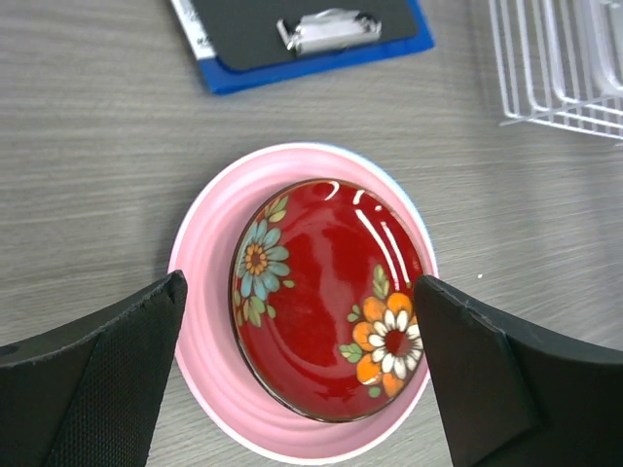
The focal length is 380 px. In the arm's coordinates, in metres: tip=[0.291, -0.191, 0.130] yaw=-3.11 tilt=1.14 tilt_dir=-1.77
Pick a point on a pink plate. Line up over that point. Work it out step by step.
Pink plate: pixel (219, 378)
Spot straight below the gripper: (244, 293)
Offset right in the picture ≈ -0.012 m
Offset up in the picture ≈ -0.048 m
Picture right, in the arm's axes = (cos(yaw), sin(yaw)) = (cos(-3.11), sin(-3.11)) = (-1.000, -0.032)
Picture up, in the arm's axes = (-sin(yaw), cos(yaw)) = (0.032, -1.000)
Move = offset right × picture right + offset up × picture up = -0.012 × (-1.000, -0.032) + (-0.048) × (0.032, -1.000) = (0.010, 0.048) m
Target = tip + move = (0.291, -0.191) + (0.010, 0.048) = (0.301, -0.143) m
Distance to move = √(0.010² + 0.048²) = 0.049 m
Lined up before moving (within 0.02 m)? 0.049 ≥ 0.02, so no
